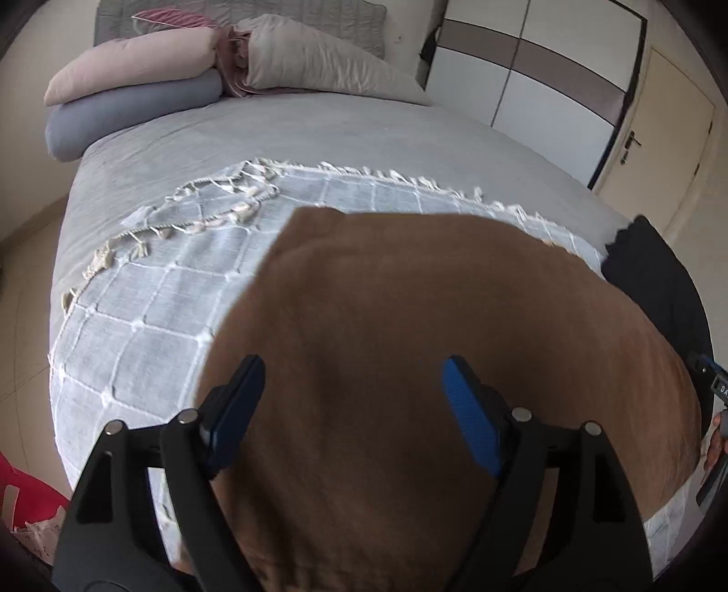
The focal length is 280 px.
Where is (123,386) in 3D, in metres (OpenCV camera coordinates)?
(-0.174, 0.073, 0.149)

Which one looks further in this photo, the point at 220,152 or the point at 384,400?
the point at 220,152

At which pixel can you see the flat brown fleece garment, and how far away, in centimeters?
[410,342], 17.0 centimeters

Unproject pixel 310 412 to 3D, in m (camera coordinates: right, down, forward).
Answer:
(-0.023, 0.063, 0.134)

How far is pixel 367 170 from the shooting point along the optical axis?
0.457 metres

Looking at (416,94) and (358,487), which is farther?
(416,94)

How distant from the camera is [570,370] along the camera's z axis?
16.8 cm

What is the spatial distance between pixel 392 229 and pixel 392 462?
0.188 m

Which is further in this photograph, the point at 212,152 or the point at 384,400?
the point at 212,152

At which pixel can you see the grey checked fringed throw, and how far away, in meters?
(159,319), 0.196 meters

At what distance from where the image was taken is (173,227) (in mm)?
274

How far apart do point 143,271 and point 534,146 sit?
90.46 inches

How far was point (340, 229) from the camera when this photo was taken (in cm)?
24.3

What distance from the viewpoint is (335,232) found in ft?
0.782

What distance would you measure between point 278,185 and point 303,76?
0.773m

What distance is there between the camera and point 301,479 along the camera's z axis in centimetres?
11.0

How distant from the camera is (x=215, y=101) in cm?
71.7

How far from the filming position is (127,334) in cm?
17.7
